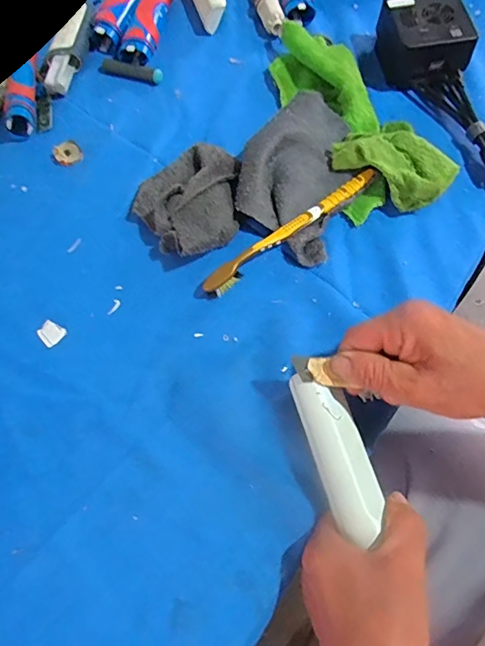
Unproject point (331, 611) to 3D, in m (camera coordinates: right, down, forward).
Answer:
(0.051, 0.166, 0.266)

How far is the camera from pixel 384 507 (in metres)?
0.298

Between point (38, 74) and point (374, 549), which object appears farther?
point (38, 74)

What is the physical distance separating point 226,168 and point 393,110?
0.184 m

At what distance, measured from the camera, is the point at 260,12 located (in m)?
0.504

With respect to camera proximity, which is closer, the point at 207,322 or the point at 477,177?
the point at 207,322

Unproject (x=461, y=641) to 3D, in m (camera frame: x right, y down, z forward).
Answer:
(0.167, 0.243, 0.352)

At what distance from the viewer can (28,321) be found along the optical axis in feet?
1.280

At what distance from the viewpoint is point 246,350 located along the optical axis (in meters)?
0.370

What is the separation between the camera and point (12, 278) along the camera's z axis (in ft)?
1.340

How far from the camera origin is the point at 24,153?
459mm

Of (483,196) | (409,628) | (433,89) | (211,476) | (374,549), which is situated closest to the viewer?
(409,628)

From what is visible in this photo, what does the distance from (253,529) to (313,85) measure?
1.364 feet

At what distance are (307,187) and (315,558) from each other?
0.971 feet

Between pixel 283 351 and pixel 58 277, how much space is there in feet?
0.682

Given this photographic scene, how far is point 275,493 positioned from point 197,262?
0.660 ft

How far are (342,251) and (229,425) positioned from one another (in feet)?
0.579

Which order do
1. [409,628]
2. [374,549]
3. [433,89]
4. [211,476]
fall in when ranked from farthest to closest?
[433,89]
[211,476]
[374,549]
[409,628]

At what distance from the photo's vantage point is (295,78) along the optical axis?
473 mm

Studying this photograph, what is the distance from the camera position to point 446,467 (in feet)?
1.343

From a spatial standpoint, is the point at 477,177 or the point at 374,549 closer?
the point at 374,549

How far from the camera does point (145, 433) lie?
0.351 m

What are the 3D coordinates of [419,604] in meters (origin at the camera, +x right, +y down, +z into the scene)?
(0.098, 0.156, 0.257)
